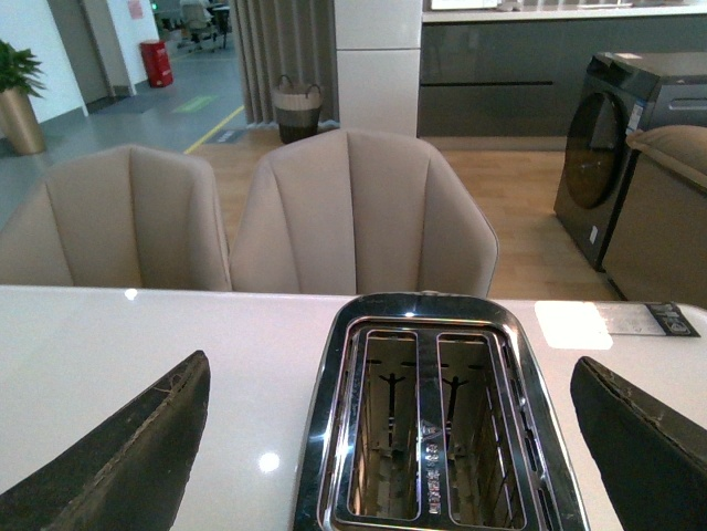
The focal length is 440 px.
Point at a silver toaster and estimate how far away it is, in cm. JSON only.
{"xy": [430, 420], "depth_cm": 26.7}
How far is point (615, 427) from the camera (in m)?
0.085
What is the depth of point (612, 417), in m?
0.085
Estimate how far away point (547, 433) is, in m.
0.259
